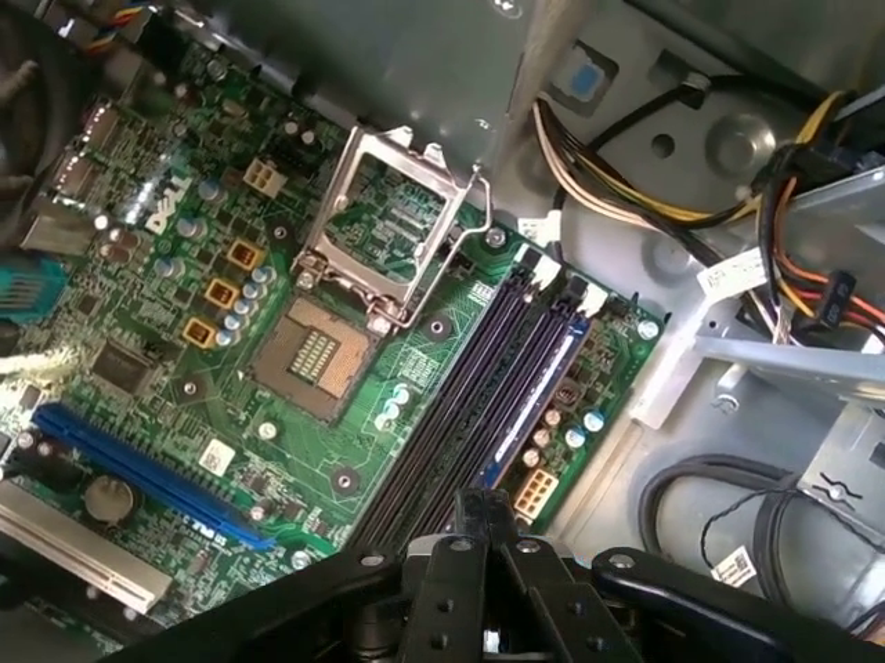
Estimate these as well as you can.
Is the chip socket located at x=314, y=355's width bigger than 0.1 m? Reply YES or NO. NO
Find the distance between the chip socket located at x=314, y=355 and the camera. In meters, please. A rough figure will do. 0.22
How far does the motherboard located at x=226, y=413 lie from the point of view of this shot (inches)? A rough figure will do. 9
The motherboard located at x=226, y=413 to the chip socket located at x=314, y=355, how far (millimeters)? 45
